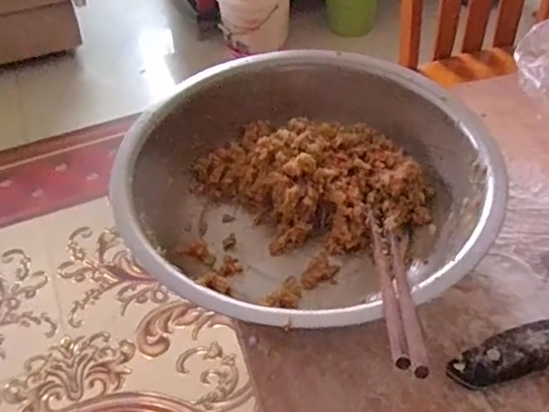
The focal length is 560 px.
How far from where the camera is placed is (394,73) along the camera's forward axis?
0.492 m

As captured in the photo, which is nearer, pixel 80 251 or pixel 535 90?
pixel 535 90

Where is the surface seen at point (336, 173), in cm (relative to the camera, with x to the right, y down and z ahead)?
(5.1, -2.7, 46.7)

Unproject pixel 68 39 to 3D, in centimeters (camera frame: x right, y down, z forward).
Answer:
(-73.8, -59.6, 202.3)

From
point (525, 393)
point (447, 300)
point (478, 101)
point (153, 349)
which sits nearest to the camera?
point (525, 393)

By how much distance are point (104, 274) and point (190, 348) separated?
31.4 cm

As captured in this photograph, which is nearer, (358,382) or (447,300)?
(358,382)

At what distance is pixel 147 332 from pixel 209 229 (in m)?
0.854

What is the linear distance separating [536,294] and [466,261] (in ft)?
0.363

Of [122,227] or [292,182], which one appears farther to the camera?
[292,182]

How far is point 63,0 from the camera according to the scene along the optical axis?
6.526 ft

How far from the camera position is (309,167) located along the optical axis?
1.502ft

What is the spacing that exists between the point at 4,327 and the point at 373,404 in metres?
1.172

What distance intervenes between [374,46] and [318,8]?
10.07 inches

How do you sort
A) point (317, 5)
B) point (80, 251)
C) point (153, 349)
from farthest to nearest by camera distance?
point (317, 5), point (80, 251), point (153, 349)

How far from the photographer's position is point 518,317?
16.27 inches

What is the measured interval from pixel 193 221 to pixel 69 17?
5.857ft

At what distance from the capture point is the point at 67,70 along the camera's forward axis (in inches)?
80.02

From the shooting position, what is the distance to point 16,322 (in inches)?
51.69

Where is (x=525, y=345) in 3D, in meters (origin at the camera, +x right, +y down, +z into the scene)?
(0.164, 0.091, 0.368)

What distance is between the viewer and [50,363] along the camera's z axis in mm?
1224

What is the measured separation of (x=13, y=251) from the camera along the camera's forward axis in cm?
145.7

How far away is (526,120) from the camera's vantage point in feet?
1.833
